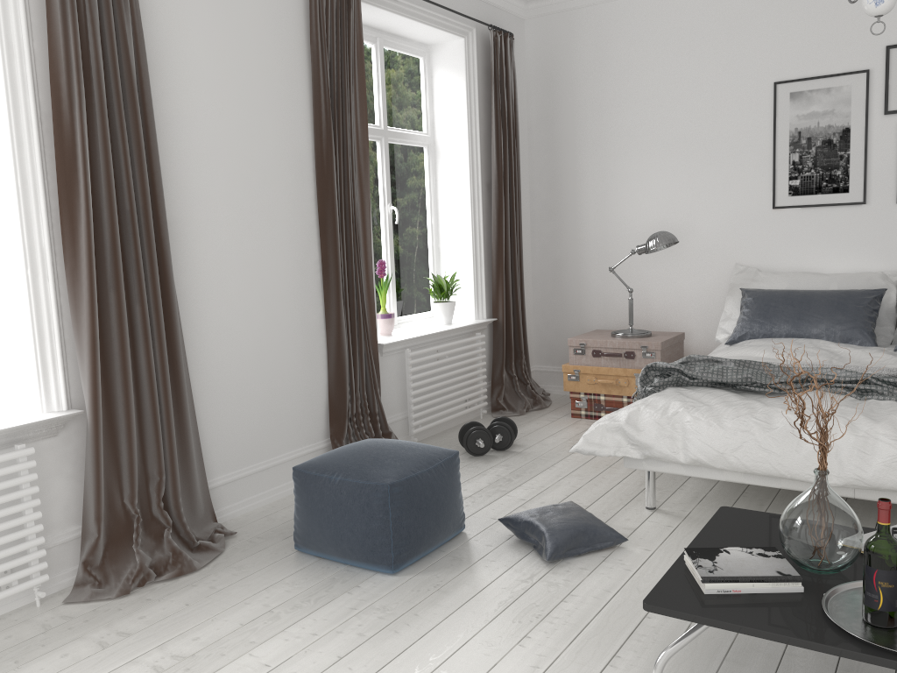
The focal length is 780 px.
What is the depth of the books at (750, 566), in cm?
213.4
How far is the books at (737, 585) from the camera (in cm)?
212.9
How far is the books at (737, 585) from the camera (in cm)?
212.9
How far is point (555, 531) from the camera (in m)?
3.15
